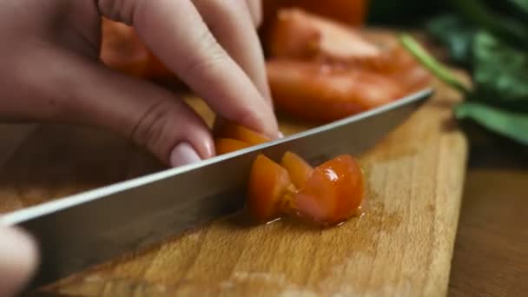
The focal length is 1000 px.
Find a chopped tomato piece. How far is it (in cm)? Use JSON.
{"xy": [327, 89], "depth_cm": 45.0}
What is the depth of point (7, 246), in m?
0.30
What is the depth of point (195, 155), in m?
0.37
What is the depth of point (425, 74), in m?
0.50
